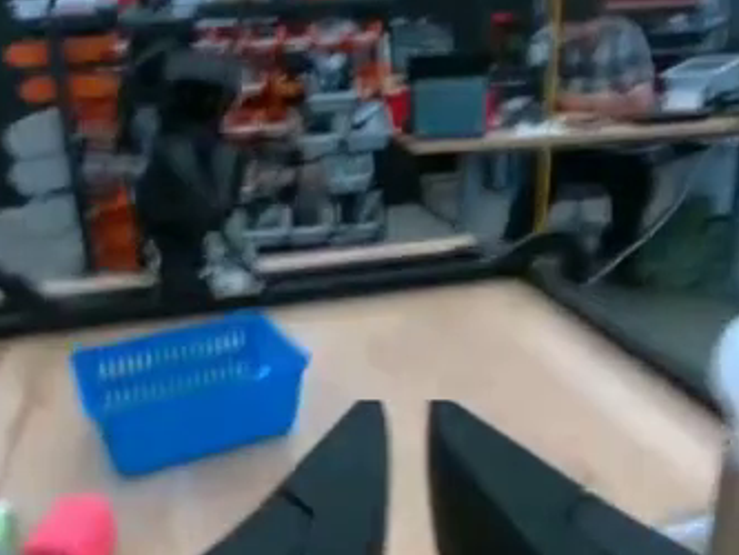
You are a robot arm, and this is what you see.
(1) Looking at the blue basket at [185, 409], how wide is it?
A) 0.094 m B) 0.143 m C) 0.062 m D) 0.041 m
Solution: B) 0.143 m
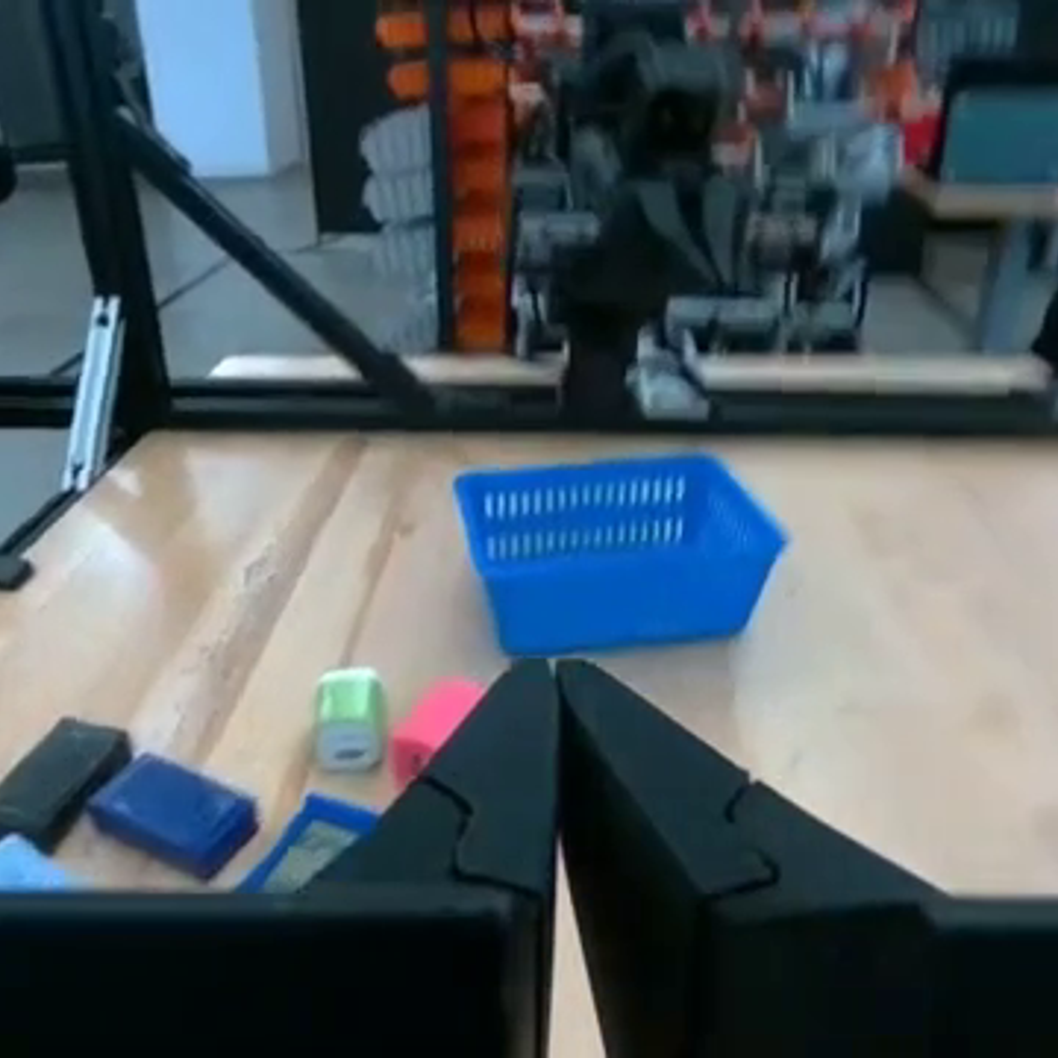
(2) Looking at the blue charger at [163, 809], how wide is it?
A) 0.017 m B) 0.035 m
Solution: B) 0.035 m
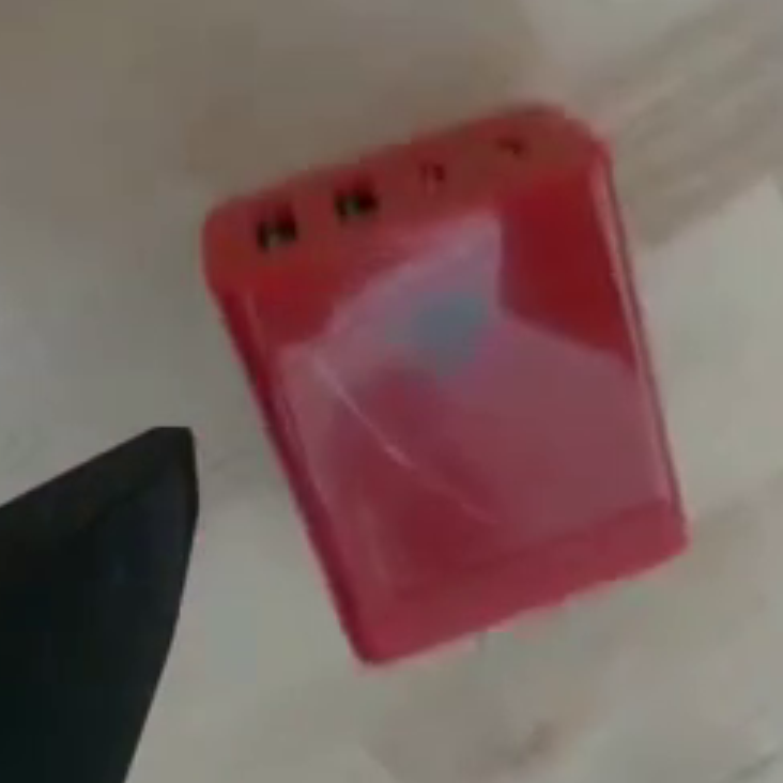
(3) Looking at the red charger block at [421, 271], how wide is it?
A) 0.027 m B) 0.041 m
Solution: B) 0.041 m
